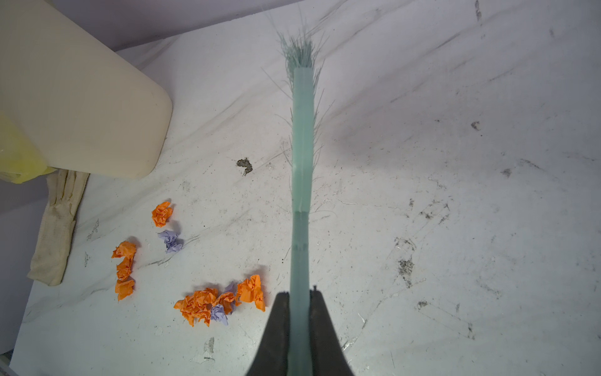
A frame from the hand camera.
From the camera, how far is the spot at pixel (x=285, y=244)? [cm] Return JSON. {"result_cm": 28.9}
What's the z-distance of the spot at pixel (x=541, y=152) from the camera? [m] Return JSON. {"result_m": 0.214}
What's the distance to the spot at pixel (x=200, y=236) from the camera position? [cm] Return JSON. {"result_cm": 34.1}
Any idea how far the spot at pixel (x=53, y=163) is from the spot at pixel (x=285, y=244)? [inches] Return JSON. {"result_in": 13.2}
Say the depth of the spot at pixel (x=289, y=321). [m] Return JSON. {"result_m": 0.079}
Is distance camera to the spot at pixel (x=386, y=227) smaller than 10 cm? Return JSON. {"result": false}
